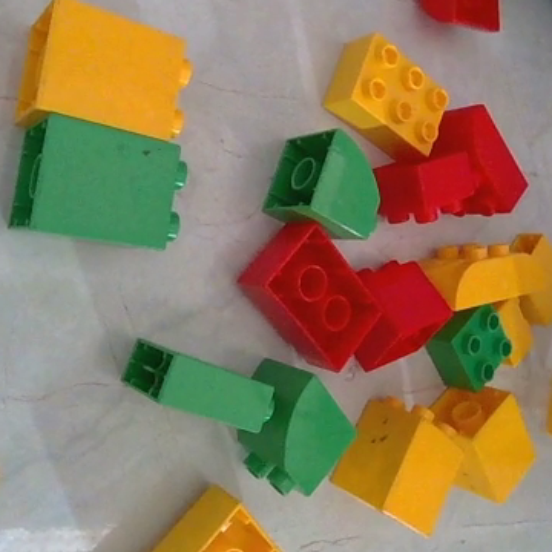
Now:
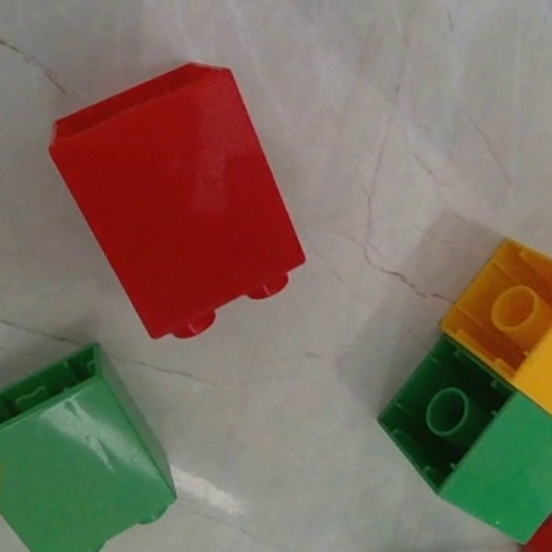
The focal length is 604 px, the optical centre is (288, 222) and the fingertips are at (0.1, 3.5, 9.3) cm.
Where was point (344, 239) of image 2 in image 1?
out of view
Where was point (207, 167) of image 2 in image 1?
out of view
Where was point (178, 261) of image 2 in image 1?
out of view
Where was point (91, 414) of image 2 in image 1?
out of view
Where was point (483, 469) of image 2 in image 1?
[69, 191]
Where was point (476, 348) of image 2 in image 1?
[25, 111]
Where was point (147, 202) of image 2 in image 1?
out of view
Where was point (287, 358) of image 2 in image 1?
out of view
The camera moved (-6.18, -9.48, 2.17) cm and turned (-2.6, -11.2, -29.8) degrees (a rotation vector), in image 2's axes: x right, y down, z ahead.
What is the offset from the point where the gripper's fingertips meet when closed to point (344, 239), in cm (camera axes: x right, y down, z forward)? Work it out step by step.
Same point in image 1: out of view, so can't triangulate
Estimated depth ≈ 15.0 cm
Right of the camera = (x − centre x) × depth ÷ focal length = (344 − 288) × 15.0 ÷ 604 = 1.4 cm
Down from the camera = (y − centre y) × depth ÷ focal length = (239 − 222) × 15.0 ÷ 604 = 0.4 cm
Offset = (right, down, depth) − fingertips = (1.4, 0.4, 15.0) − (0.1, 3.5, 9.3) = (1.3, -3.1, 5.7) cm
Between the fingers? no
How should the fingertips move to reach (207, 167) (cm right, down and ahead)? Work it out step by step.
Same point in image 1: out of view, so can't triangulate
Estimated depth ≈ 10.4 cm
Right of the camera = (x − centre x) × depth ÷ focal length = (207 − 288) × 10.4 ÷ 604 = -1.4 cm
Down from the camera = (y − centre y) × depth ÷ focal length = (167 − 222) × 10.4 ÷ 604 = -0.9 cm
Offset = (right, down, depth) − fingertips = (-1.4, -0.9, 10.4) − (0.1, 3.5, 9.3) = (-1.5, -4.4, 1.1) cm
Between the fingers? no
